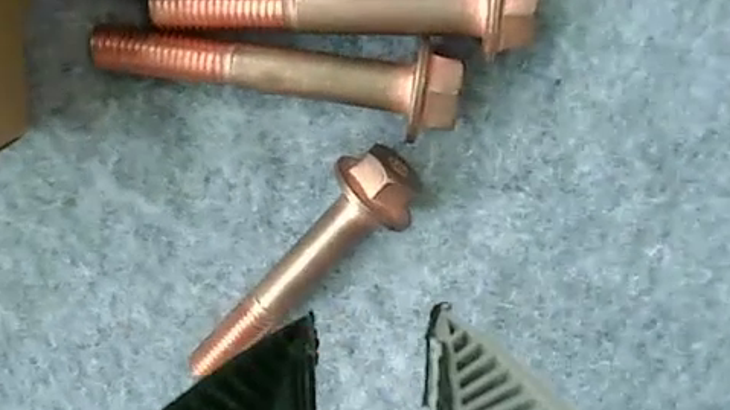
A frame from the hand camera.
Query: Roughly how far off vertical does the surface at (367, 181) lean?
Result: 75 deg
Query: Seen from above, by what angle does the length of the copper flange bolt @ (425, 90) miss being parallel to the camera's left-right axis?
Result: 1 deg
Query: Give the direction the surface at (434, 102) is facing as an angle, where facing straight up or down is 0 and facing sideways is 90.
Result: 6 deg
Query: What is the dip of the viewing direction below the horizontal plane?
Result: 68 deg
